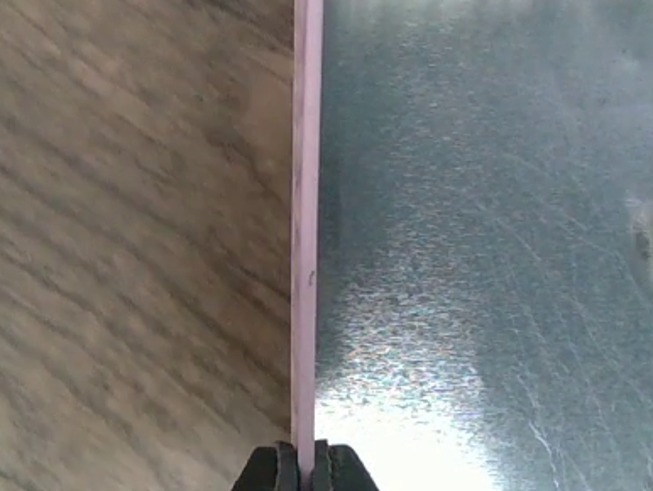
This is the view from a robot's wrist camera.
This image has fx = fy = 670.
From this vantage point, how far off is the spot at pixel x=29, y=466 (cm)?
12 cm
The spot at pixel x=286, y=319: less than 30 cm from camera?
Yes
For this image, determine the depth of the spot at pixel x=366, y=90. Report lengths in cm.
12 cm
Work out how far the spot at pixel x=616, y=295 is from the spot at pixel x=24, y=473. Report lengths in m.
0.12 m
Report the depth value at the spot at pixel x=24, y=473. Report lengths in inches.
5 in
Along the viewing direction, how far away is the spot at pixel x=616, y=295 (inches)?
5 in
